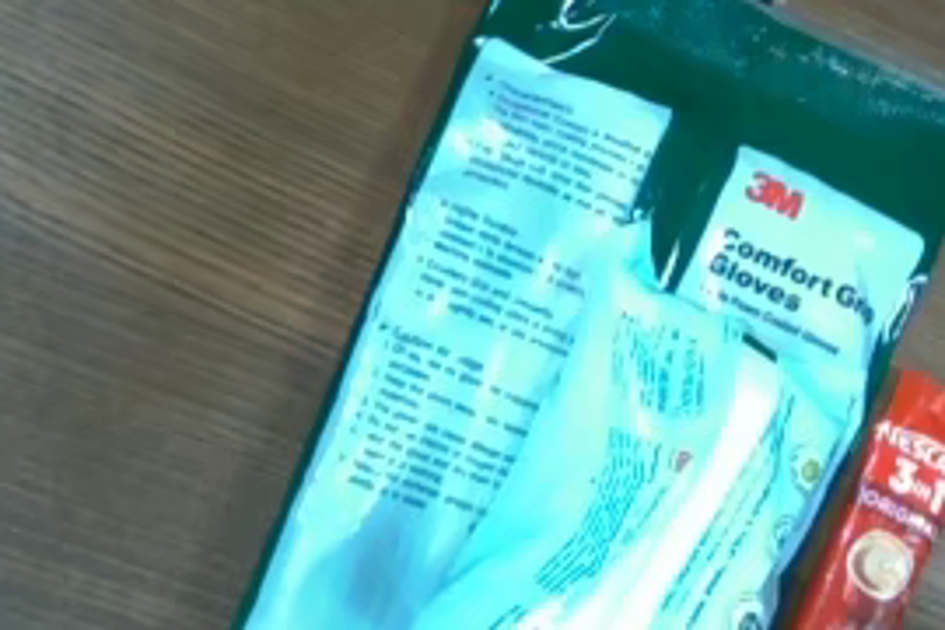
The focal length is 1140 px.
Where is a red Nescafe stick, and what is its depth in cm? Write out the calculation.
Location: (936, 428)
Endpoints: (816, 577), (903, 615)
Size in pixels = sqrt((903 - 816)^2 + (615 - 577)^2) = 95 px
True size: about 2.6 cm
Depth = focal length * true size / size in pixels = 1140 * 2.6 / 95 = 31.2 cm
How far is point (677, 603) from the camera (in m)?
0.246
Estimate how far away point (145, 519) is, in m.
0.271
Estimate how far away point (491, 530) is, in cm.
26.3
